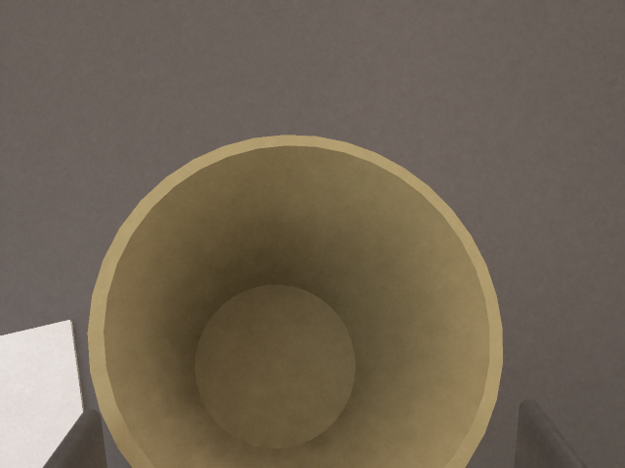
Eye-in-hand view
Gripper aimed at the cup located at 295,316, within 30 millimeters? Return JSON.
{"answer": true}
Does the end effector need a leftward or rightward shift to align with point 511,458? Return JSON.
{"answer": "right"}
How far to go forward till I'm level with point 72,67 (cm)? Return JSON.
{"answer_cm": 14.6}
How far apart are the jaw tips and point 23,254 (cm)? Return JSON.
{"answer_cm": 14.1}
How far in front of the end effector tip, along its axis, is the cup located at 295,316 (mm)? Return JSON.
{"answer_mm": 93}
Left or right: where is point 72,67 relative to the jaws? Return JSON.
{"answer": "left"}
